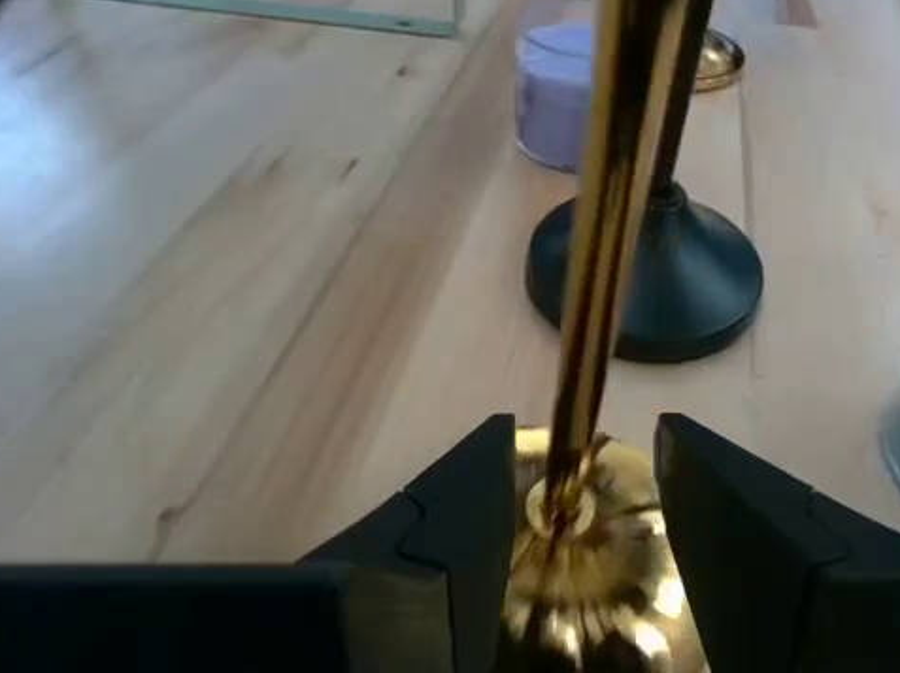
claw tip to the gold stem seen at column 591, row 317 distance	0.044m.
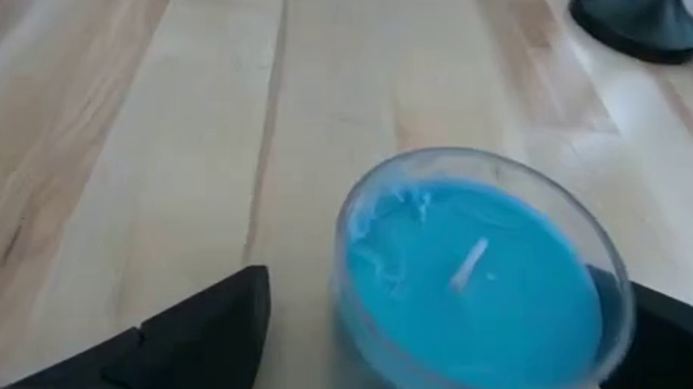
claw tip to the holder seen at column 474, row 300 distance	0.028m.
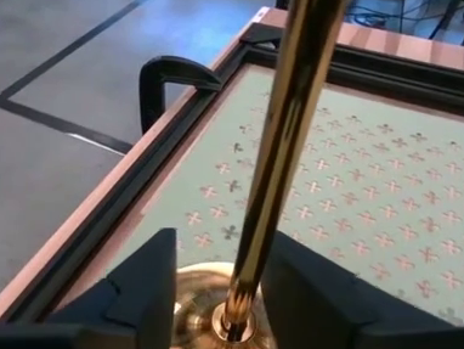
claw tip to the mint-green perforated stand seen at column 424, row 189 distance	0.118m.
